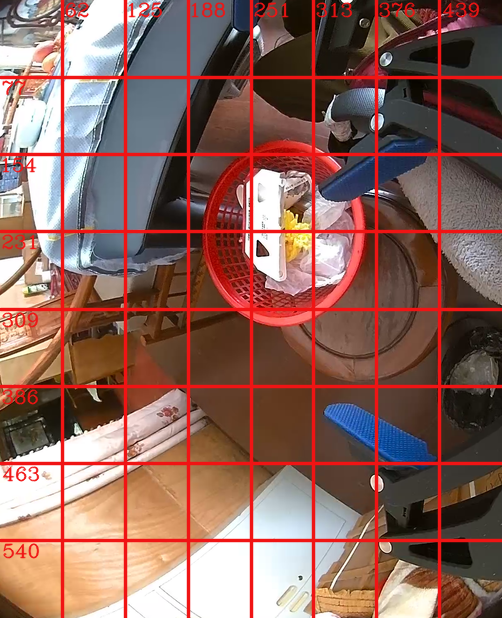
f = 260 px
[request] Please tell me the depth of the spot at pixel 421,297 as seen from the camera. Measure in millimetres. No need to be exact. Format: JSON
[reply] {"estimate_mm": 325}
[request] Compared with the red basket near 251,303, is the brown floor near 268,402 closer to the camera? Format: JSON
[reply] {"estimate": false}
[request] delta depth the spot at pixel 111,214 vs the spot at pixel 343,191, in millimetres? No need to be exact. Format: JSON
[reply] {"estimate_mm": 125}
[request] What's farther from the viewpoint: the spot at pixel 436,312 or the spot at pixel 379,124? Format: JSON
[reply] {"estimate": "spot at pixel 436,312"}
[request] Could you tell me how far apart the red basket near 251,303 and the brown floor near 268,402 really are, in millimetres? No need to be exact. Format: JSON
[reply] {"estimate_mm": 895}
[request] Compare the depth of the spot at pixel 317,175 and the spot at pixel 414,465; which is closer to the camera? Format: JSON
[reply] {"estimate": "spot at pixel 414,465"}
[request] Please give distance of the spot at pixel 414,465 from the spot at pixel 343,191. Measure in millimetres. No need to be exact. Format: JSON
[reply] {"estimate_mm": 105}
